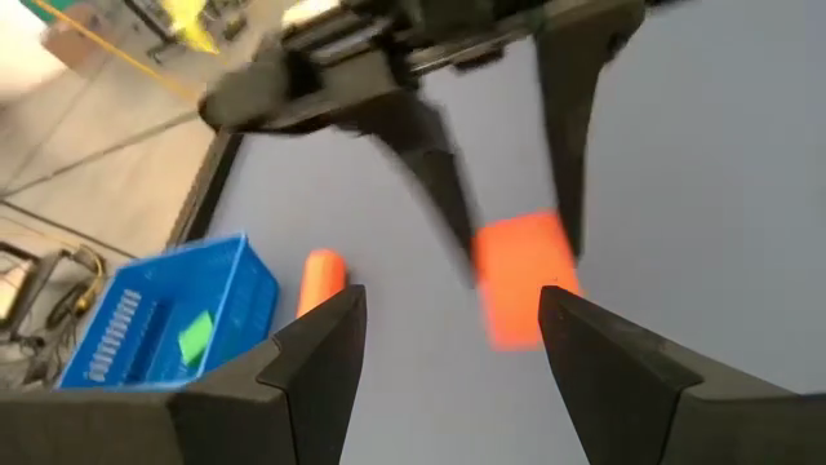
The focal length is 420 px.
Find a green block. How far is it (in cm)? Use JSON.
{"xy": [194, 339], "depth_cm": 31.0}
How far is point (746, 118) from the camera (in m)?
0.249
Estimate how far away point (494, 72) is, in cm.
37.5
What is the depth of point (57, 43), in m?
4.880
